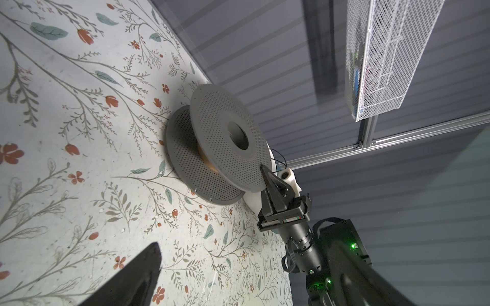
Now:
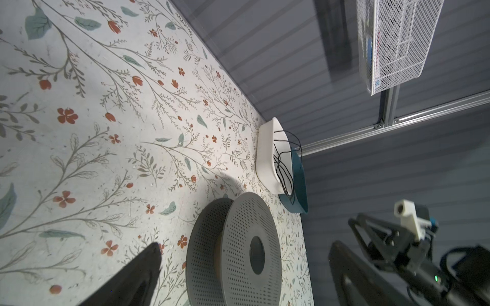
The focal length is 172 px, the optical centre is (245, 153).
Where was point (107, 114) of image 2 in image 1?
[68, 146]
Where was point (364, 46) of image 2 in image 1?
[351, 76]
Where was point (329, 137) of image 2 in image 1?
[312, 154]
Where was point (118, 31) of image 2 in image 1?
[90, 42]
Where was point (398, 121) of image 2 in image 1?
[375, 143]
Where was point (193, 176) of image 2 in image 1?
[174, 210]
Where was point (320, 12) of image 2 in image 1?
[311, 39]
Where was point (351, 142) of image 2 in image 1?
[332, 160]
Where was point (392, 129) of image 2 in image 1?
[370, 150]
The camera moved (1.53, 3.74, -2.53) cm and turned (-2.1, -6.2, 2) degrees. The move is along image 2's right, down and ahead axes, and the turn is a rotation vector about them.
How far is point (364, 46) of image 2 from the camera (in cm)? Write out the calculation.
Same point in image 1: (351, 76)
Lens distortion: small, but non-square pixels can throw off triangulation
Estimated depth ≈ 42.4 cm
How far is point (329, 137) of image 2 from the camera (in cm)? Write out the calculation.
Same point in image 1: (312, 154)
Lens distortion: small
Corrected for the turn = (312, 154) rotated by (2.1, 6.2, -2) degrees = (334, 145)
Parallax in y = 145 - 137 = 8 px, too small to triangulate
Estimated depth ≈ 89.3 cm
